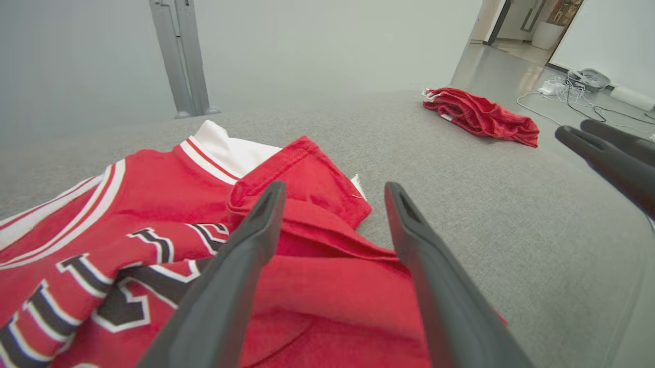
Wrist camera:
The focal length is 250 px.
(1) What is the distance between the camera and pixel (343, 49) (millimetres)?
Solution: Approximately 732 millimeters.
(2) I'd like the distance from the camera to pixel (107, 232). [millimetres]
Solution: Approximately 164 millimeters.
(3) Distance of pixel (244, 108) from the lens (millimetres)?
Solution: Approximately 687 millimeters.
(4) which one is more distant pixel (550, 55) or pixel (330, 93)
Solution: Pixel (550, 55).
